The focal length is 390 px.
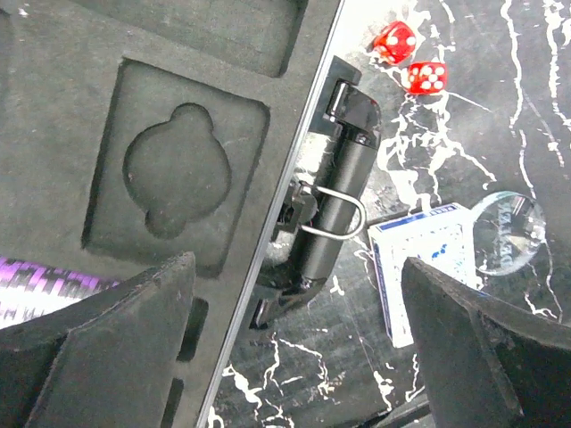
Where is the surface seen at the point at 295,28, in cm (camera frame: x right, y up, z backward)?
(0.5, 8.4, -17.6)

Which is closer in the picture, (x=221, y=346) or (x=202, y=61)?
(x=202, y=61)

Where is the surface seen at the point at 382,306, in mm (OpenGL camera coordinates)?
(72, -68, -281)

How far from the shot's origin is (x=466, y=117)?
0.815ft

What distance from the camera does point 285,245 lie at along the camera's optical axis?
256 mm

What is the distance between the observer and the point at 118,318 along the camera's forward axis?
8.9cm

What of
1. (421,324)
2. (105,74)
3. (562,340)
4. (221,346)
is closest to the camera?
(562,340)

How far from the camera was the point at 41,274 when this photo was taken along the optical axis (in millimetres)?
181

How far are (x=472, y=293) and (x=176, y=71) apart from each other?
143mm

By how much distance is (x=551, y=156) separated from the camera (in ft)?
0.87

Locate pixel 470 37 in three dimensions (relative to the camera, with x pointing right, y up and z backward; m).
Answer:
(0.115, 0.110, -0.233)

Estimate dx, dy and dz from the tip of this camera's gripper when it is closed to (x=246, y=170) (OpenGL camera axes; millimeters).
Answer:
(-23, 40, -40)

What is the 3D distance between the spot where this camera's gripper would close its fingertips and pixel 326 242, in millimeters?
88

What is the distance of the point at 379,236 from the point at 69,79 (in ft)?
0.61

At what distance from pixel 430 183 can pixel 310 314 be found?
0.408 feet

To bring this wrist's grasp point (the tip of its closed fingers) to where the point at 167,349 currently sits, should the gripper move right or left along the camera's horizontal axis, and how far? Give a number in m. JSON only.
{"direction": "left", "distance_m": 0.041}

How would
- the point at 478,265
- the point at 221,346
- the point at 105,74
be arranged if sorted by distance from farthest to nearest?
the point at 478,265, the point at 221,346, the point at 105,74

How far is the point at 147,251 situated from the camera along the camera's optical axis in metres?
0.20

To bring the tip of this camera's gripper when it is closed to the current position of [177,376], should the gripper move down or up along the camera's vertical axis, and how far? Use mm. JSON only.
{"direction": "down", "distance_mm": 71}

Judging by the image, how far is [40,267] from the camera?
0.18m

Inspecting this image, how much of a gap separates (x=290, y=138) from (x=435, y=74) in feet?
0.34

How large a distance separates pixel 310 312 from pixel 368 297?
4.4 cm

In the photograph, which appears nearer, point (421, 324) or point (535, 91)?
point (421, 324)

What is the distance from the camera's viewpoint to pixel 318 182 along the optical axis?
0.25 m

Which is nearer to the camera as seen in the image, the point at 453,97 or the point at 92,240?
the point at 92,240

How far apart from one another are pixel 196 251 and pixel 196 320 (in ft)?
0.13

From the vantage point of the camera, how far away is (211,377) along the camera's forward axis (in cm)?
21.7
